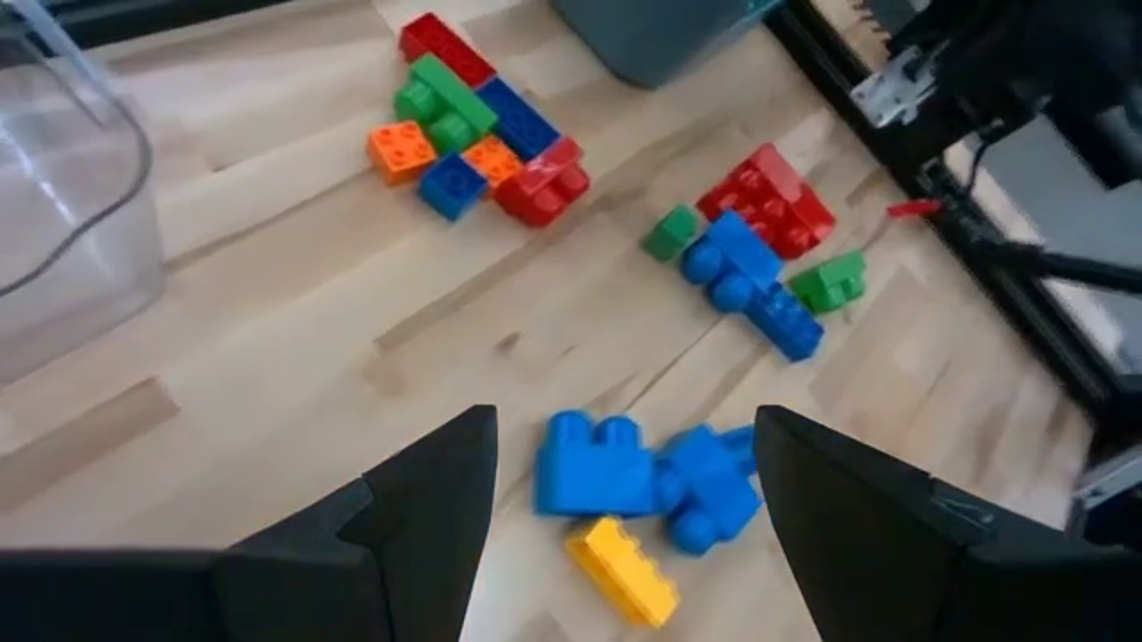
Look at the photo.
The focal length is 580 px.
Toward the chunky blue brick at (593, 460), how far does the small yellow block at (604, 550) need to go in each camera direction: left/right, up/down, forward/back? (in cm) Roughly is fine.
1 centimeter to the left / 5 centimeters up / 2 centimeters forward.

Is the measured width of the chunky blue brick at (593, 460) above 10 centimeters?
No.

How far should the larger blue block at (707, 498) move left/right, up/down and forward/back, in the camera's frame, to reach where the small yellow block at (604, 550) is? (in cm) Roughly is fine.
7 centimeters to the left / 2 centimeters down / 4 centimeters back.

